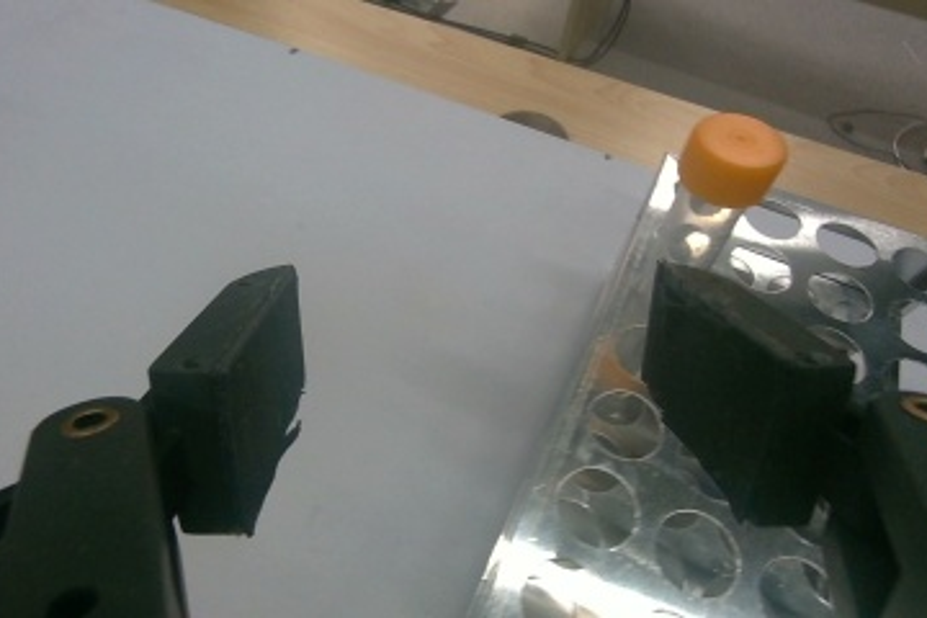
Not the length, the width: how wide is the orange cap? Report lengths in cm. It's about 2.0 cm across.
